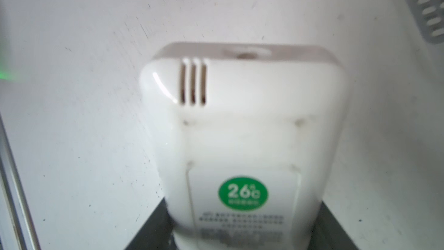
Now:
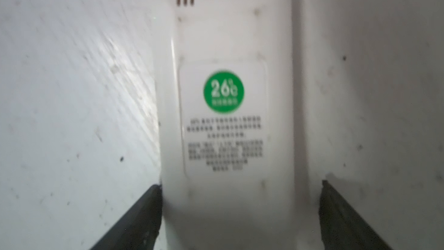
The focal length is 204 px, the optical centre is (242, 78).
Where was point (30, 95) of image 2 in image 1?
[135, 133]
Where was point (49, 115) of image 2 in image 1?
[141, 141]
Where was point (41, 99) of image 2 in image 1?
[139, 134]
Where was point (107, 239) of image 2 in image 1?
on the gripper
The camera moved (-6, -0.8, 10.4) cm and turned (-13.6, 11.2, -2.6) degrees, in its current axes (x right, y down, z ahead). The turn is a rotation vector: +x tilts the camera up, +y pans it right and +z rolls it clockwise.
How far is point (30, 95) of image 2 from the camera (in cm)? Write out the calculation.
Same point in image 1: (135, 133)
Lens distortion: small
With the camera's turn undone = (135, 133) rotated by (13.6, -11.2, 2.6) degrees = (81, 81)
Disparity in x = 81 − 30 = 51 px
Pixels from centre = 81 − 242 = -161 px
Depth = (focal length × move right − pixels from centre × move ahead) ÷ disparity = (204 × (-6) − (-161) × 10.4) ÷ 51 = (-1224 − (-1674.4)) ÷ 51 = 450.4 ÷ 51 = 8.8 cm
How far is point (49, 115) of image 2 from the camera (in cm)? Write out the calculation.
Same point in image 1: (141, 141)
Lens distortion: small
With the camera's turn undone = (141, 141) rotated by (13.6, -11.2, 2.6) degrees = (89, 89)
Disparity in x = 89 − 49 = 40 px
Pixels from centre = 89 − 242 = -153 px
Depth = (focal length × move right − pixels from centre × move ahead) ÷ disparity = (204 × (-6) − (-153) × 10.4) ÷ 40 = (-1224 − (-1591.2)) ÷ 40 = 367.2 ÷ 40 = 9.2 cm
